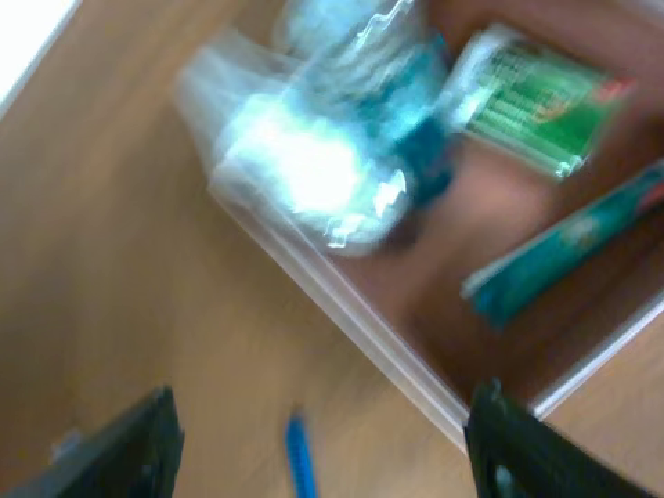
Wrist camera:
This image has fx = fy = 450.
<question>Which has the larger depth value, the point at (98, 343) or the point at (453, 361)?</question>
<answer>The point at (98, 343)</answer>
<question>Estimate the true distance between the point at (453, 361) and the point at (170, 345). Roughly is fine.</question>
<answer>About 21 cm</answer>
<question>Between the point at (54, 318) and the point at (361, 144), what's closest to the camera?</question>
<answer>The point at (361, 144)</answer>
<question>Give me the depth of the point at (170, 345). Roughly is fine.</question>
<answer>About 35 cm</answer>
<question>the depth at the point at (506, 313)? Roughly is fine.</question>
<answer>About 27 cm</answer>
<question>Would you say the point at (461, 172) lies more than 50 cm from where the camera is? Reply YES or NO.</question>
<answer>NO</answer>
